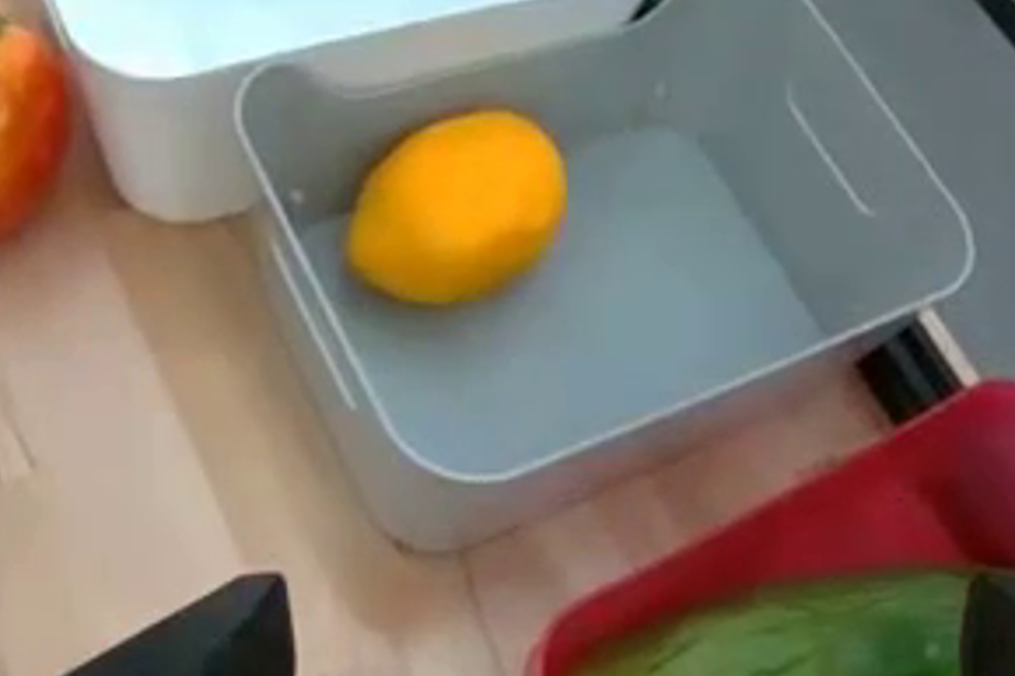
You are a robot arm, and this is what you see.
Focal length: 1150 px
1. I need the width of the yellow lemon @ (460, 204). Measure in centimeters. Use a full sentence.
Measured across, the yellow lemon @ (460, 204) comes to 7.3 centimeters.
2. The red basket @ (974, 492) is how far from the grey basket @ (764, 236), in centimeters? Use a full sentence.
Between the grey basket @ (764, 236) and the red basket @ (974, 492), the distance is 12.1 centimeters.
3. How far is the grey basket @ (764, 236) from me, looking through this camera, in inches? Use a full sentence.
Relative to the camera, the grey basket @ (764, 236) sits at a depth of 16.7 inches.
